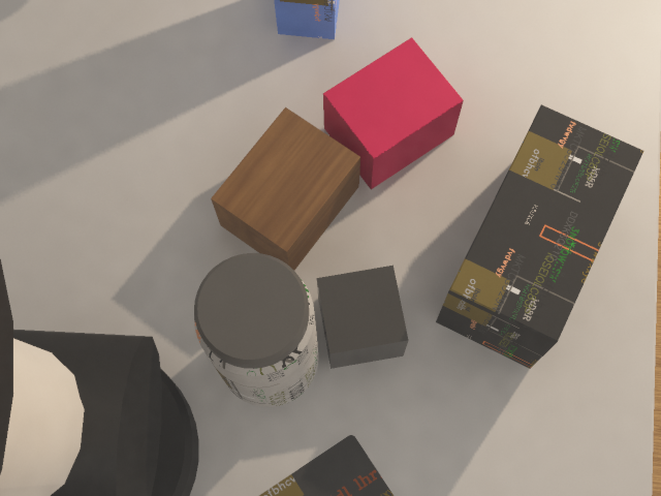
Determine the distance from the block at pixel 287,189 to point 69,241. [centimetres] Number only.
15.6

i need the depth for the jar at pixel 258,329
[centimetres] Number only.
47.4

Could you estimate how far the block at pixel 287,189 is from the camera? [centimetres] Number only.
58.6

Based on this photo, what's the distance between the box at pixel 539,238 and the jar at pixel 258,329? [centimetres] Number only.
17.6

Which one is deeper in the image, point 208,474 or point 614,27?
point 614,27

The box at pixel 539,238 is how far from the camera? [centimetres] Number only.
54.4

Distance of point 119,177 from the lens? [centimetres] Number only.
64.4

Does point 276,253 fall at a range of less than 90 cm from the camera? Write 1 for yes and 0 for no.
1

